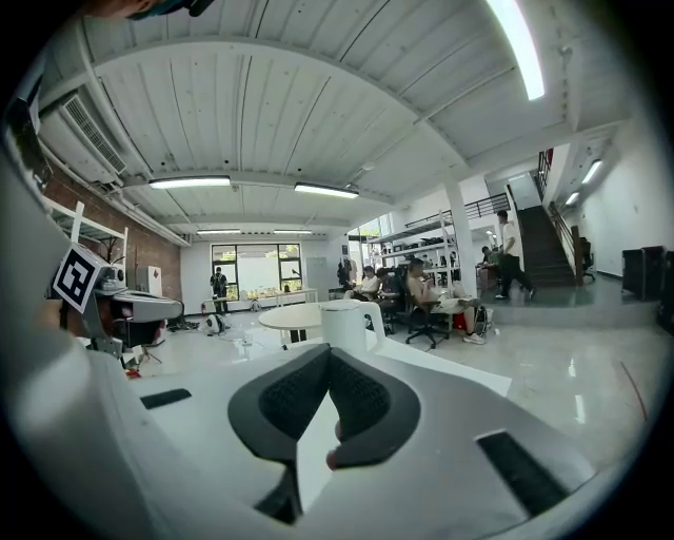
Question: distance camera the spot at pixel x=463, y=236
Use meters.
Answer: 1.838 m.

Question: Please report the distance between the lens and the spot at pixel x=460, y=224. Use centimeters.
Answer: 184.5 cm.

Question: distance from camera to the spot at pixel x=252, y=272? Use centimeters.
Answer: 368.2 cm.

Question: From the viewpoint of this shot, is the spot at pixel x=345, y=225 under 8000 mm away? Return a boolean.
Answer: True

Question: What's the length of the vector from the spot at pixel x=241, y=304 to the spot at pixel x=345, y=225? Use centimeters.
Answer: 337.4 cm.

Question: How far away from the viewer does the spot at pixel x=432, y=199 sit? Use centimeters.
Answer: 451.0 cm.

